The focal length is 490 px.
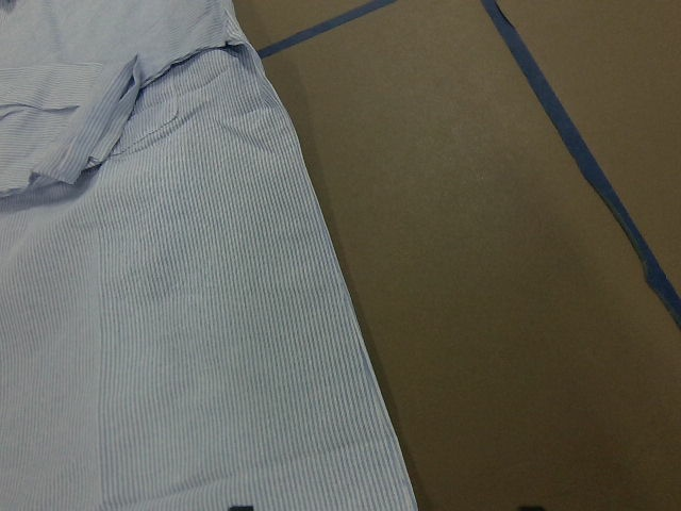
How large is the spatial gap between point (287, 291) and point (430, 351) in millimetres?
88

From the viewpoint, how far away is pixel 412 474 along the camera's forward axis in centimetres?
23.3

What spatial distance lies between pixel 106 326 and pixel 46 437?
0.070m

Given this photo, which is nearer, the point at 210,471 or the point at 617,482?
the point at 617,482

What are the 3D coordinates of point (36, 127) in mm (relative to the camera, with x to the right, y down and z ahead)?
(-247, -103, 398)

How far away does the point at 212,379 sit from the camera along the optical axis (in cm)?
27.5

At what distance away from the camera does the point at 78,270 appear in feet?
1.076

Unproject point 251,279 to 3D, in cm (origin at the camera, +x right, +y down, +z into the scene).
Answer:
(-5.4, 1.5, 29.4)

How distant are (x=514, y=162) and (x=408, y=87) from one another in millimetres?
89

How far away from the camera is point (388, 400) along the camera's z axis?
24.8cm

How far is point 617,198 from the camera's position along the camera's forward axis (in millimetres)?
258

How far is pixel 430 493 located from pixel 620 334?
11.7cm

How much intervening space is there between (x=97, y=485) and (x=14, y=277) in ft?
0.523

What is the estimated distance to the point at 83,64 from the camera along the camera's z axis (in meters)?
0.417

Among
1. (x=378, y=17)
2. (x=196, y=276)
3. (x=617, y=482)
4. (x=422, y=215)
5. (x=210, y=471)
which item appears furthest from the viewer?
(x=378, y=17)

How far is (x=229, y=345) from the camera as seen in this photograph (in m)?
0.280

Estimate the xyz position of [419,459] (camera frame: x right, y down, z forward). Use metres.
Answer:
(0.037, 0.098, 0.234)

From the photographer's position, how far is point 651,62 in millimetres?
284

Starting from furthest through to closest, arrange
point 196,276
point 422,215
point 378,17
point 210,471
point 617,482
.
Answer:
1. point 378,17
2. point 196,276
3. point 422,215
4. point 210,471
5. point 617,482

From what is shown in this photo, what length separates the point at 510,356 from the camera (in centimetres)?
24.2

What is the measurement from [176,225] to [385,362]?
0.543ft

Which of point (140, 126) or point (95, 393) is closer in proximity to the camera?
point (95, 393)

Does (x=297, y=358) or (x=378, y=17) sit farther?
(x=378, y=17)
